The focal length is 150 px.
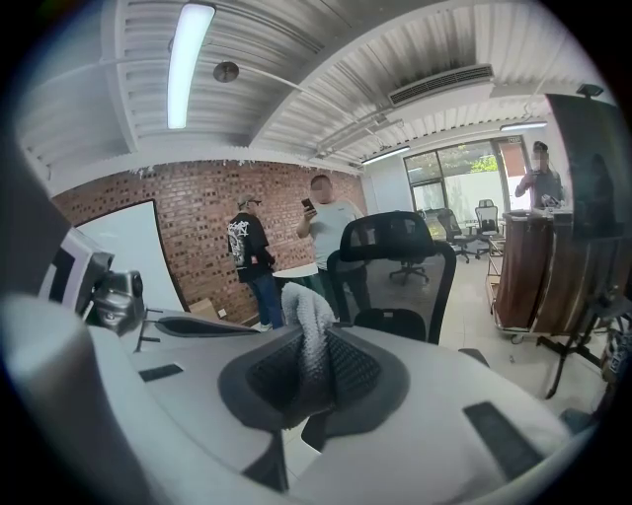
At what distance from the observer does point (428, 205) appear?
298.7cm

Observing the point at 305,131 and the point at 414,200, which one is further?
the point at 414,200

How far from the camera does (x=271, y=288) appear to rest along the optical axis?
1.36 meters

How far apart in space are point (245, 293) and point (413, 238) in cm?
199.3

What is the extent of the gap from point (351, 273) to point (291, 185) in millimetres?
2219

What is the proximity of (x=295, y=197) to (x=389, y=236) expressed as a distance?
7.308 feet

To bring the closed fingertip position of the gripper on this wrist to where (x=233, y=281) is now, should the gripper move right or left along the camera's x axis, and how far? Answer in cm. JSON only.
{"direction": "left", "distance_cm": 107.6}

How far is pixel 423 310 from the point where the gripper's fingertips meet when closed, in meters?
0.56

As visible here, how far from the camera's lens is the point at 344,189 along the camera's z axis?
3308mm

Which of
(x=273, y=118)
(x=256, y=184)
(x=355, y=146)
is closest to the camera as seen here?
(x=273, y=118)

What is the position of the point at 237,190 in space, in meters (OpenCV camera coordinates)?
(-1.084, -0.824, 1.789)

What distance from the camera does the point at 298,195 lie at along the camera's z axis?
96.91 inches

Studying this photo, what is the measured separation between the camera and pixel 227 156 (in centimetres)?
165.9

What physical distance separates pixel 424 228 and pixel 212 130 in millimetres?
2530

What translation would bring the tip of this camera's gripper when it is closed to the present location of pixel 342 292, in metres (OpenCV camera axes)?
(0.112, 0.122, 0.511)

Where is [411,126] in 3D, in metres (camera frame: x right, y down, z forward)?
(1.755, -2.346, 2.012)

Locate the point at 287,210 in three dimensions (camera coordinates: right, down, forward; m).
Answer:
(-0.480, -0.663, 2.323)

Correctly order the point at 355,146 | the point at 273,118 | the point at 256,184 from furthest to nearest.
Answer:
the point at 355,146 > the point at 256,184 > the point at 273,118

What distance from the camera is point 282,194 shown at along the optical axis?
7.419ft

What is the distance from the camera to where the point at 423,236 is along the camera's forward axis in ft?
1.32

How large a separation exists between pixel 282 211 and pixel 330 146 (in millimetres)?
1423

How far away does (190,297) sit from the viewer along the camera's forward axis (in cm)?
138.5

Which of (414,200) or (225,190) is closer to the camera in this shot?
(225,190)

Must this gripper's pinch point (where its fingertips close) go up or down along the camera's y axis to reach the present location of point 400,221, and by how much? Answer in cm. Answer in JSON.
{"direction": "up", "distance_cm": 15.1}

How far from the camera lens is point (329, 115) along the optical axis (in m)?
1.71

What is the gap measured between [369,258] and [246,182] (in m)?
2.05

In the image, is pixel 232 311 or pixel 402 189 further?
pixel 402 189
